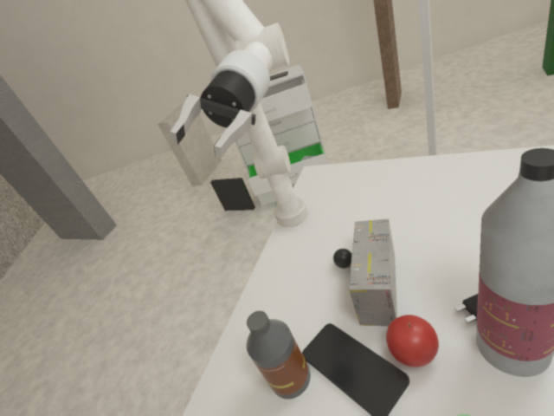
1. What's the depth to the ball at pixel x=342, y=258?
66.0 centimetres
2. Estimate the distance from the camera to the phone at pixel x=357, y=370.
51.3 centimetres
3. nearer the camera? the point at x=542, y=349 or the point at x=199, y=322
the point at x=542, y=349
